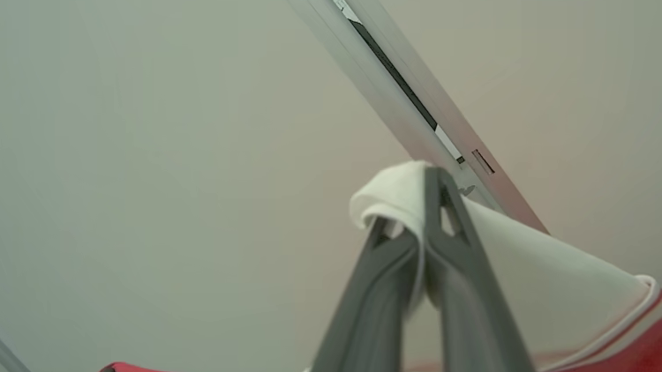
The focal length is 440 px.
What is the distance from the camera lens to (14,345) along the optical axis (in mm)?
918

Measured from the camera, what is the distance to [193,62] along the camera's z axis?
476mm

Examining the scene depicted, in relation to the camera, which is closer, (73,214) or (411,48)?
(411,48)

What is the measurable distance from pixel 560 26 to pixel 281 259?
1.319ft

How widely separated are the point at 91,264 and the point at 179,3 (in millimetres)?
438

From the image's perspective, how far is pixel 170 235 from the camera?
61.0cm

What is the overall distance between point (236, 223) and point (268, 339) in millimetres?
183

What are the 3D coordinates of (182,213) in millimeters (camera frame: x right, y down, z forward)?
(-181, 33, 583)

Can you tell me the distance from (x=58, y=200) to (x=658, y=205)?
74.0 centimetres

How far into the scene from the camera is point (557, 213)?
0.402m

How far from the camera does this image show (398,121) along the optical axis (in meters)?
0.411

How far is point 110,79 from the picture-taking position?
0.531 metres

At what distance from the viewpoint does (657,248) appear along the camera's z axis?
370 millimetres

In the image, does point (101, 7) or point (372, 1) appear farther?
point (101, 7)

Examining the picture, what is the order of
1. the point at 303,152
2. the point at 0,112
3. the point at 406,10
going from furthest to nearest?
the point at 0,112, the point at 303,152, the point at 406,10

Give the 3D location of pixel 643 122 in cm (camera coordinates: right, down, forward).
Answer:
(27.5, -5.4, 34.0)

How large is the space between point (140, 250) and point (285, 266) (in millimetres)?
221

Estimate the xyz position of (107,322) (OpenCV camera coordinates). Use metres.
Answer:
(-0.345, 0.212, 0.762)

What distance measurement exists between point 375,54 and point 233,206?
0.859 ft

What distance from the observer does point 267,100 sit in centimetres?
46.1

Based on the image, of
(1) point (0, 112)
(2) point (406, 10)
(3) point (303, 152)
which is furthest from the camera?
(1) point (0, 112)

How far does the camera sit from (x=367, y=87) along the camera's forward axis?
405mm

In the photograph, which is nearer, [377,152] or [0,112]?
[377,152]
